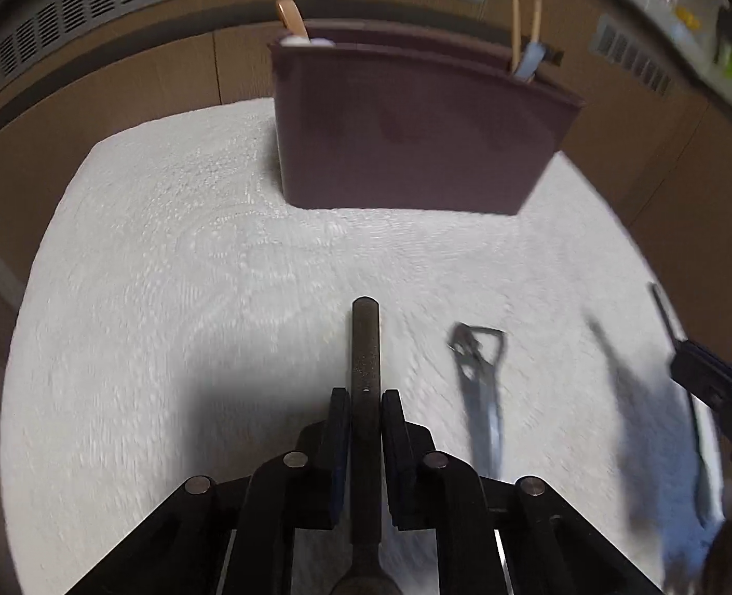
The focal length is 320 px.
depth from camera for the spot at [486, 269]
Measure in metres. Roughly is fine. 0.18 m
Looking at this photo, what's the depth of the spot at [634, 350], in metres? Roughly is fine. 0.17 m
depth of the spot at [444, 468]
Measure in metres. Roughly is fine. 0.07 m
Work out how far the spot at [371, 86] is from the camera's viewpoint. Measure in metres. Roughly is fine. 0.13 m
